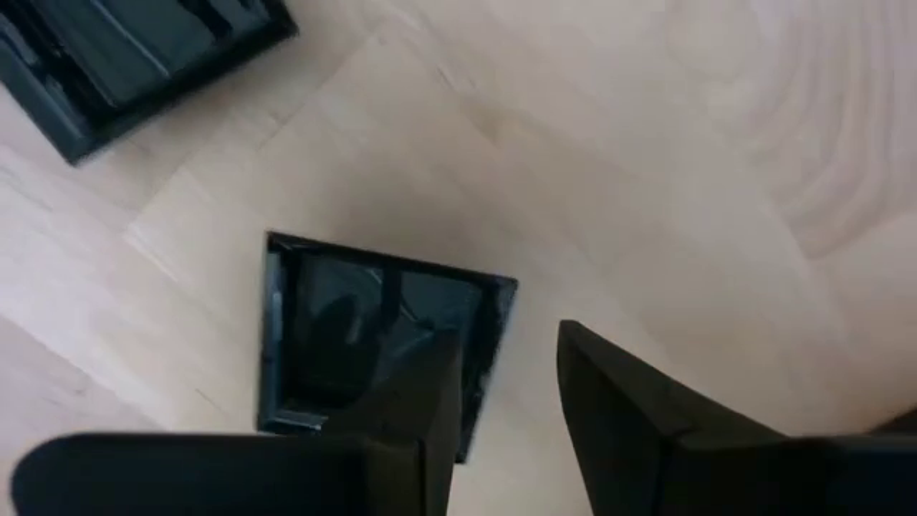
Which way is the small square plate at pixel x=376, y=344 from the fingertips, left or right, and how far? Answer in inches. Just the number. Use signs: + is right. -1.4
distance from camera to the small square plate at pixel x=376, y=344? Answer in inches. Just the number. 5.3
